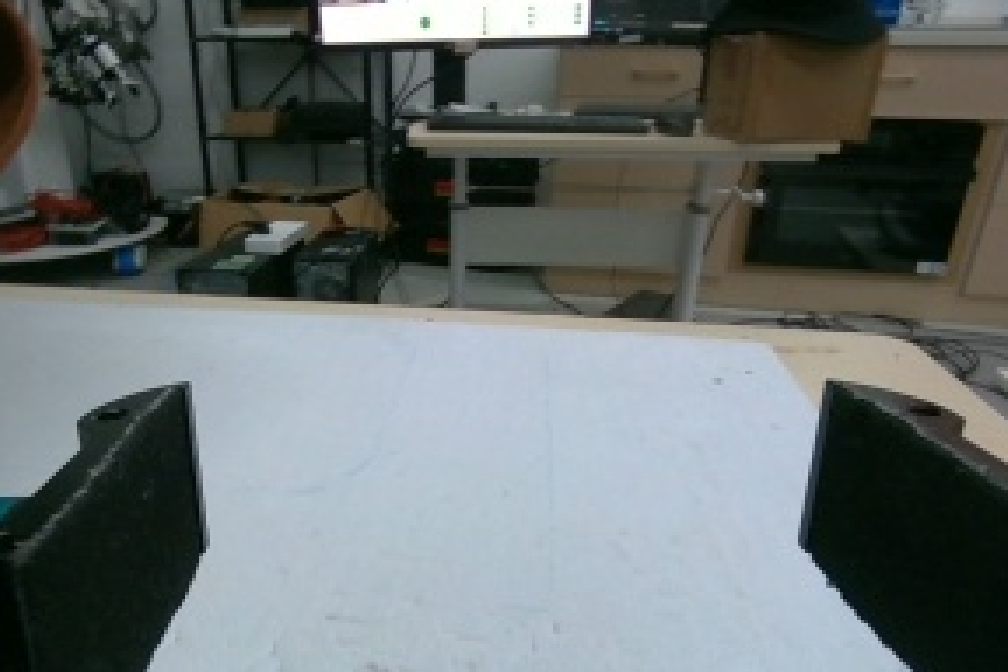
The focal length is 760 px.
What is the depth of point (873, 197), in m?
2.41
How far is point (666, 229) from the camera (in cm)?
194.5
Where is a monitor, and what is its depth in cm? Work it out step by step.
Position in the image: (400, 12)
Opposite edges: (320, 10), (589, 10)
Apparent span = 589 - 320 = 269 px
True span ≈ 59.2 cm
Distance = focal length · true span / apparent span = 760 · 59.2 / 269 = 167.3 cm
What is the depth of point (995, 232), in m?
2.32
